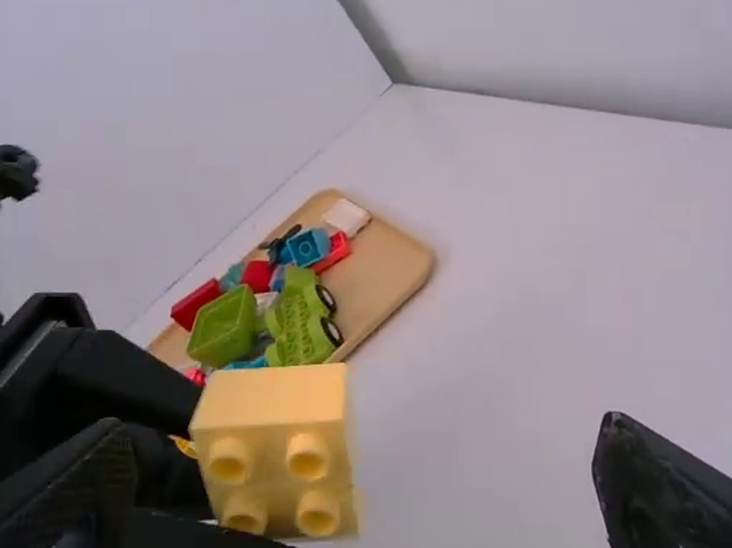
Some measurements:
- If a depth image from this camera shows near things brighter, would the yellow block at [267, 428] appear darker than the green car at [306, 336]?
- no
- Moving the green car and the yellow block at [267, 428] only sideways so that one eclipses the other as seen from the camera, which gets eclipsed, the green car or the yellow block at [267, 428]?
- the green car
